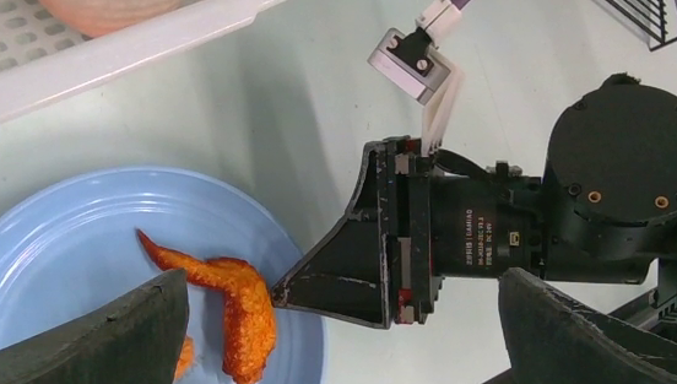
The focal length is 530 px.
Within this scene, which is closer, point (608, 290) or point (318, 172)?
point (318, 172)

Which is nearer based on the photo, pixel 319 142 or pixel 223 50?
pixel 223 50

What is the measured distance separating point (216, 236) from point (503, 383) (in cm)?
27.2

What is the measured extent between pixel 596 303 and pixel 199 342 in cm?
39.6

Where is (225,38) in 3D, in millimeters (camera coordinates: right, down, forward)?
(-75, -102, 356)

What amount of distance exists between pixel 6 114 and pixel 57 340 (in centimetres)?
12.7

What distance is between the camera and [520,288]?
0.128 metres

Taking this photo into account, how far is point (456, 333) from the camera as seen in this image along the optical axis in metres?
0.410

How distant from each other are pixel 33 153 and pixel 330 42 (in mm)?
217

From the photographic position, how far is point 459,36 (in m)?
0.478

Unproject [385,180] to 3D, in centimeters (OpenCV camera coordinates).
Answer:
(2.4, -0.5, 26.8)

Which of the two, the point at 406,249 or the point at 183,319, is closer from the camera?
the point at 183,319

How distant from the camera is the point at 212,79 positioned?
13.60 inches

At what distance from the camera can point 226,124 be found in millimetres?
345

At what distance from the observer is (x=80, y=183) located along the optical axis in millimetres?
270

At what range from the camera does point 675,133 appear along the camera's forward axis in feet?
0.626

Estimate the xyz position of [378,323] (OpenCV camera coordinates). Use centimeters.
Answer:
(2.2, 7.2, 28.8)

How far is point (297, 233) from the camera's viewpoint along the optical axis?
35.4 centimetres

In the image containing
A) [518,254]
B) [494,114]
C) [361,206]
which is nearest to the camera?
[518,254]

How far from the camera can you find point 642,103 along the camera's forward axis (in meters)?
0.196

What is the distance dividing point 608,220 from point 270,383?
21.4cm

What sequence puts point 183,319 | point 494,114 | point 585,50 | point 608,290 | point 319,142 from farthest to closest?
point 585,50 → point 608,290 → point 494,114 → point 319,142 → point 183,319

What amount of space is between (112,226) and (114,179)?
0.027m
